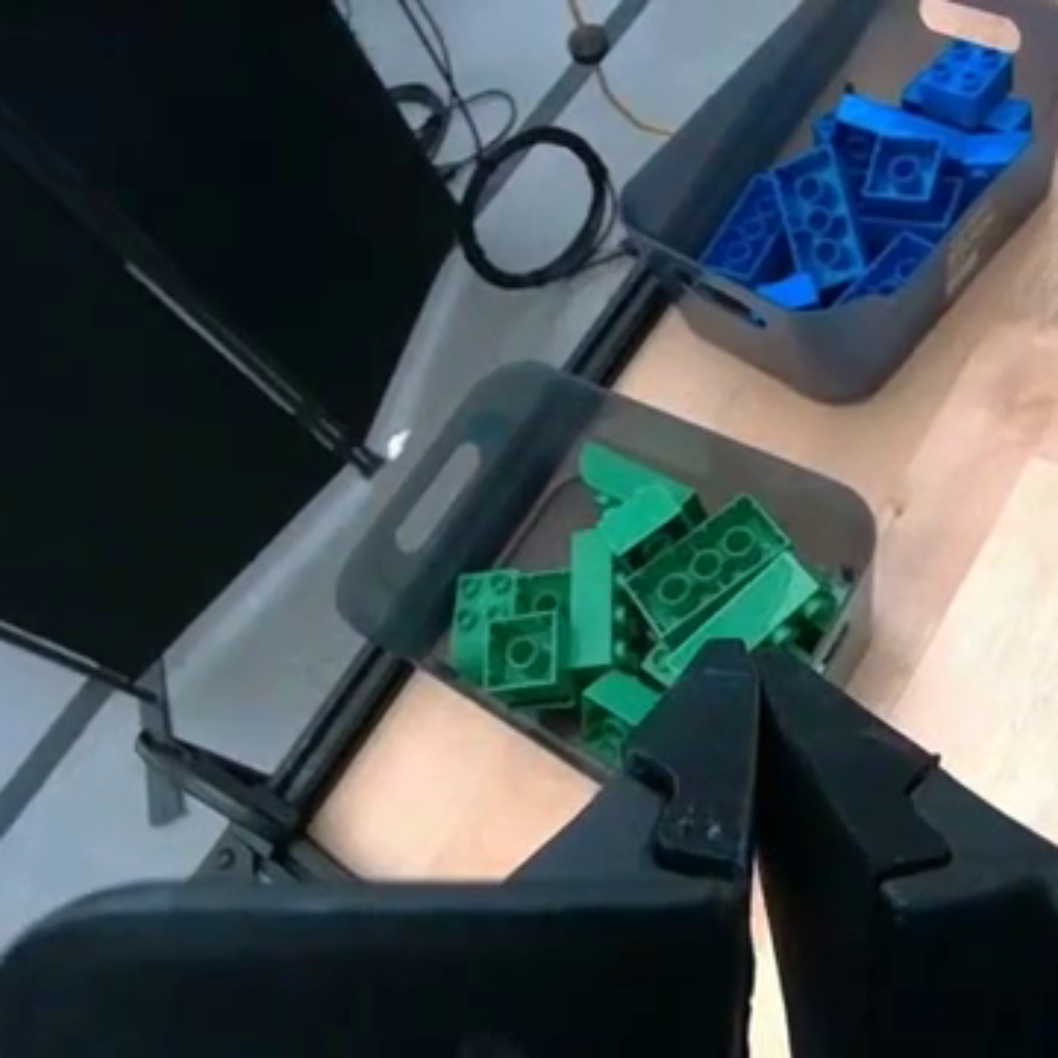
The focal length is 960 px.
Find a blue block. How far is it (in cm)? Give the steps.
Position in the image: (821, 224)
Edge pixels: (802, 156), (836, 287)
Size in the image = sqrt((836 - 802)^2 + (287 - 156)^2) = 135 px
Physical size ≈ 6.8 cm
Distance from the camera = focal length * physical size / size in the image = 960 * 6.8 / 135 = 48.4 cm
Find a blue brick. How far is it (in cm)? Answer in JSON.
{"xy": [750, 254], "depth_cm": 48.1}
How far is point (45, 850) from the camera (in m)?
1.53
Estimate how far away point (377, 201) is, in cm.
162.0
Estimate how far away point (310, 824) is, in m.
0.44
